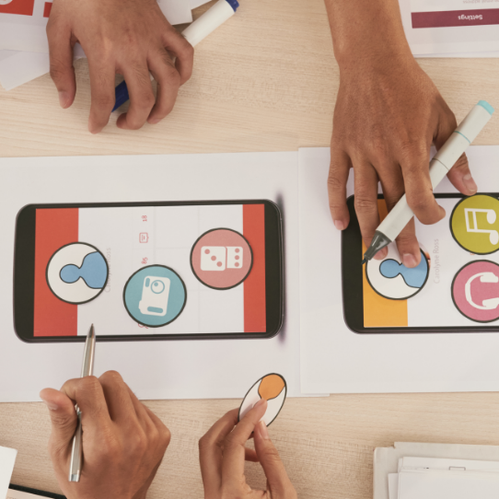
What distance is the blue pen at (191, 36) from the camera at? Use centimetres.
80.0 centimetres.
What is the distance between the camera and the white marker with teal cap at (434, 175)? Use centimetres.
74.2 centimetres.
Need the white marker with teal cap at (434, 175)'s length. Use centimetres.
16.1 centimetres.
